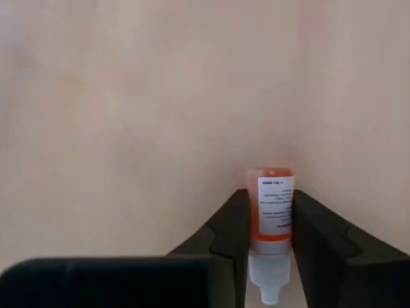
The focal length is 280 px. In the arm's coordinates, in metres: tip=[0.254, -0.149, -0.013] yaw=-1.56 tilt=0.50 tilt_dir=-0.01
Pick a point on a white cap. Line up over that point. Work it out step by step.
White cap: at (268, 278)
Where the gripper would land: (270, 204)
Gap right in the picture ≈ -0.002 m
Gap up in the picture ≈ -0.026 m
Picture right, in the arm's axes = (cos(yaw), sin(yaw)) = (cos(-1.56), sin(-1.56)) = (0.011, -1.000)
Picture up, in the arm's axes = (-sin(yaw), cos(yaw)) = (1.000, 0.011)
Move = gap right × picture right + gap up × picture up = -0.002 × (0.011, -1.000) + (-0.026) × (1.000, 0.011) = (-0.026, 0.002) m
Goal = tip + move = (0.254, -0.149) + (-0.026, 0.002) = (0.228, -0.147) m
Length of the move = √((-0.026)² + 0.002²) = 0.026 m
Already lined up (within 0.02 m)? 0.026 ≥ 0.02, so no
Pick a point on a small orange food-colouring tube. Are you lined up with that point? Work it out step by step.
Small orange food-colouring tube: at (270, 192)
Where the gripper would land: (270, 204)
Gap right in the picture ≈ -0.002 m
Gap up in the picture ≈ 0.004 m
Picture right, in the arm's axes = (cos(yaw), sin(yaw)) = (cos(-1.56), sin(-1.56)) = (0.011, -1.000)
Picture up, in the arm's axes = (-sin(yaw), cos(yaw)) = (1.000, 0.011)
Move = gap right × picture right + gap up × picture up = -0.002 × (0.011, -1.000) + 0.004 × (1.000, 0.011) = (0.004, 0.002) m
Goal = tip + move = (0.254, -0.149) + (0.004, 0.002) = (0.258, -0.147) m
Length of the move = √(0.004² + 0.002²) = 0.004 m
Lined up (within 0.02 m)? 0.004 < 0.02, so yes
